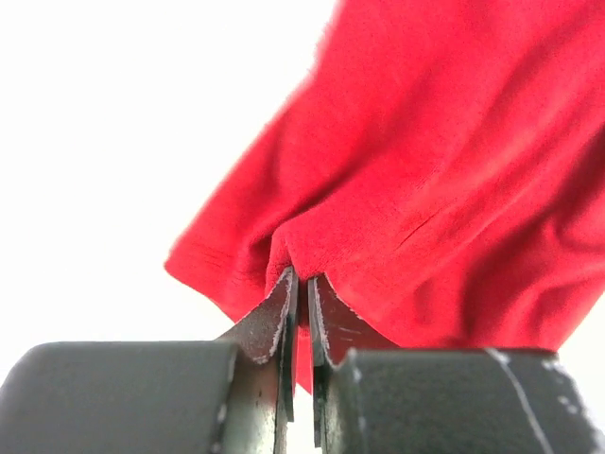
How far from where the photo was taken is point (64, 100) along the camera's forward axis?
167mm

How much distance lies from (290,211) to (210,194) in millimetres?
43

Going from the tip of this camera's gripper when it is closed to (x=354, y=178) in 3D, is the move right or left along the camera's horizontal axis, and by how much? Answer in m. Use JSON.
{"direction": "right", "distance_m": 0.023}

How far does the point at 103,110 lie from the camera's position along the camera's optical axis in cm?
16.8

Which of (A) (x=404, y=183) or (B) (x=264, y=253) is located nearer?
(A) (x=404, y=183)

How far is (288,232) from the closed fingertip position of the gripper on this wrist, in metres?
0.019

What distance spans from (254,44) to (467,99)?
9.1 centimetres

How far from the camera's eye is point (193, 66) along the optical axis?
15.8 centimetres

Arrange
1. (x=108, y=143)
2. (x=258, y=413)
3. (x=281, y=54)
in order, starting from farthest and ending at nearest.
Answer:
(x=108, y=143) > (x=281, y=54) > (x=258, y=413)

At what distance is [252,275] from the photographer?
0.630 ft

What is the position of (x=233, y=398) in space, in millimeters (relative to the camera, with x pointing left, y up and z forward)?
(7, -15, 33)

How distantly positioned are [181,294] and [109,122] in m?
0.100

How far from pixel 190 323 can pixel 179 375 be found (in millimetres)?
209

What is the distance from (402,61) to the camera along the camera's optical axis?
152 millimetres

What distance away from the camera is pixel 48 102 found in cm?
16.7

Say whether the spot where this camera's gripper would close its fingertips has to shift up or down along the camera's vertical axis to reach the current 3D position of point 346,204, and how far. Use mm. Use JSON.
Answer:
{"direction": "up", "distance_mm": 29}

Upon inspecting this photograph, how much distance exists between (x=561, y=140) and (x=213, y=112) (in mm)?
157

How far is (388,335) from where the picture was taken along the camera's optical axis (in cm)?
20.6

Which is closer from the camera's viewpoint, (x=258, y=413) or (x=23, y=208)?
(x=258, y=413)

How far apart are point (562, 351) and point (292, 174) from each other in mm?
199

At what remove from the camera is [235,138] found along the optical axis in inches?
6.77

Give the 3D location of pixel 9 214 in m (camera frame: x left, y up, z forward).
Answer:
(0.159, 0.007, 0.195)

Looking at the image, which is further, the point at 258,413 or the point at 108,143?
the point at 108,143

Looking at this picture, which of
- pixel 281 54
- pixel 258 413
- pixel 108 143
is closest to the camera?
pixel 258 413

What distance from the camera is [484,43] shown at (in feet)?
0.484

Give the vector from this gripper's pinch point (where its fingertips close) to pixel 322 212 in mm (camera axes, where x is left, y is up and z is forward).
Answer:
(-8, 25, 12)

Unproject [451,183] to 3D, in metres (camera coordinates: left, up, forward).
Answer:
(-0.063, 0.020, 0.163)
